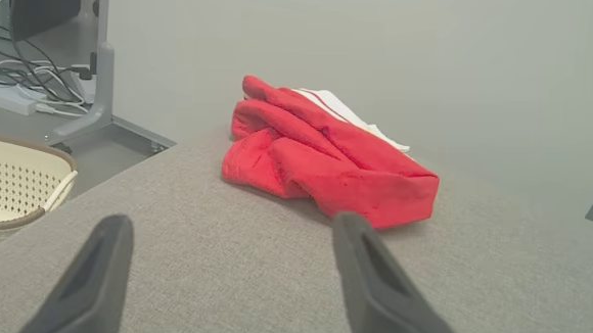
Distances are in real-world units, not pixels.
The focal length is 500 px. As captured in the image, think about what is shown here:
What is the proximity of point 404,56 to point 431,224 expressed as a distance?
0.438 metres

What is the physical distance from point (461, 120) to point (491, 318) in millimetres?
520

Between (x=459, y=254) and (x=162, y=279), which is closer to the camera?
(x=162, y=279)

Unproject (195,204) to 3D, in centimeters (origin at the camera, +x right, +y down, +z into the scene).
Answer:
(-7.8, 3.0, 38.9)

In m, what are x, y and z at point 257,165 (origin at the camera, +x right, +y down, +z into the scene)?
(-0.032, 0.000, 0.410)

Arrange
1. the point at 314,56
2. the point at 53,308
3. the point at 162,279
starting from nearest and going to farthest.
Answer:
the point at 53,308, the point at 162,279, the point at 314,56

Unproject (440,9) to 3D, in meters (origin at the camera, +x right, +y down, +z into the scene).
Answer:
(0.206, -0.227, 0.759)

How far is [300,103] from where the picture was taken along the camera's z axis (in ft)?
1.562

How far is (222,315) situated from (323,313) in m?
0.061

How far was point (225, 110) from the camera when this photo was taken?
37.92 inches

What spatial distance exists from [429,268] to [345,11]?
1.770ft

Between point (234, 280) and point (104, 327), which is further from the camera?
point (234, 280)

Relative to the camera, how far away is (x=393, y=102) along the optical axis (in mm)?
840

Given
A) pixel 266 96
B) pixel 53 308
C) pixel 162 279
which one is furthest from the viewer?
pixel 266 96

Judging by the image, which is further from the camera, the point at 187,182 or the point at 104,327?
the point at 187,182

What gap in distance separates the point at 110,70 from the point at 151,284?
82.1cm

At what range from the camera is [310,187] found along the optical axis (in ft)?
1.232

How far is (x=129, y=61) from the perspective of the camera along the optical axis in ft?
3.274

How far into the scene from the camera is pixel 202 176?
16.90 inches

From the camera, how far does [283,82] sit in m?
0.893

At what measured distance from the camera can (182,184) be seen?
412mm

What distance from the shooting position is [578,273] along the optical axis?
1.334 feet

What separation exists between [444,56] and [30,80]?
1.019 metres
